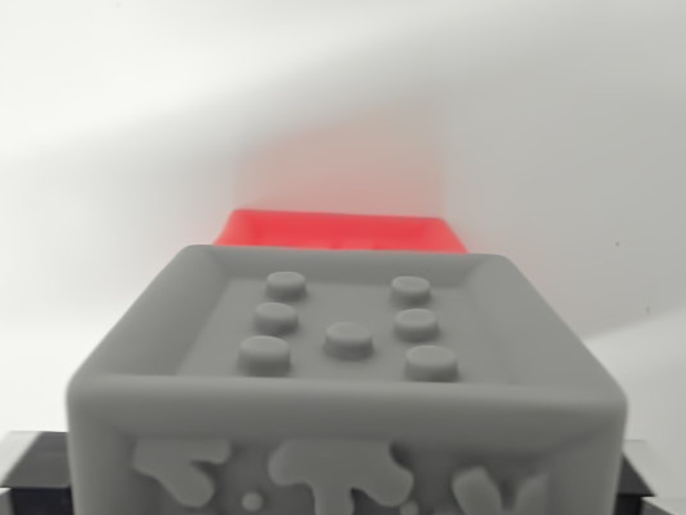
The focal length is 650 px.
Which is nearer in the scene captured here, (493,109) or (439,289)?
(439,289)

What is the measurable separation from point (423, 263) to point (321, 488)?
47mm

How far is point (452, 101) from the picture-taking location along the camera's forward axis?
0.520ft

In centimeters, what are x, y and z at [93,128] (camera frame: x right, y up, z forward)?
(-6.0, 3.1, 16.1)

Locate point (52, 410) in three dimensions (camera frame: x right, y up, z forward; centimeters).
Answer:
(-8.1, -4.3, 18.1)

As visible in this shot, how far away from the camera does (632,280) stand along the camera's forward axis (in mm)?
170

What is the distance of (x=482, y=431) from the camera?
70 mm

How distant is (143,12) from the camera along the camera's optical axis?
0.154 m

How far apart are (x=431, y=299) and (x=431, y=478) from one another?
34 mm

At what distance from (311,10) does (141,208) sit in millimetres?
63

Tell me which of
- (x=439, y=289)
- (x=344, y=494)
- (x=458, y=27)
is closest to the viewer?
(x=344, y=494)

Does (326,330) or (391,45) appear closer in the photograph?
(326,330)

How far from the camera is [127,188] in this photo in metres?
0.164

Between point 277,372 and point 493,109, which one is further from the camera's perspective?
point 493,109

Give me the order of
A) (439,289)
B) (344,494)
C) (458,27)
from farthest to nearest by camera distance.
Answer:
(458,27) > (439,289) > (344,494)

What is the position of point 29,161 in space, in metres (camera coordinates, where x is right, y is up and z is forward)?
(-0.077, 0.024, 0.163)

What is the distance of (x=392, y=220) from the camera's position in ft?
0.538

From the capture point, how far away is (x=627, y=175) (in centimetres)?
16.3

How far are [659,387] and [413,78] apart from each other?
0.106 meters

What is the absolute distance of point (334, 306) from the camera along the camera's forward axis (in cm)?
9.5

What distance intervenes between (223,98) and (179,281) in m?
0.075

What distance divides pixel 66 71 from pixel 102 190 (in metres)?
0.029

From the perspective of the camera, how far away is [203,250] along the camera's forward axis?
0.108 meters
